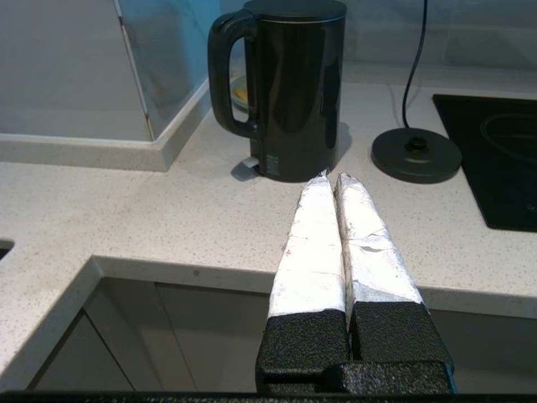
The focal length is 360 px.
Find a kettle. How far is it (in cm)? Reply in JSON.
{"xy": [295, 89], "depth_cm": 45.9}
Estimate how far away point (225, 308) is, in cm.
49.8
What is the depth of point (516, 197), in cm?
50.2
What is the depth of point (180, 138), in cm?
60.9
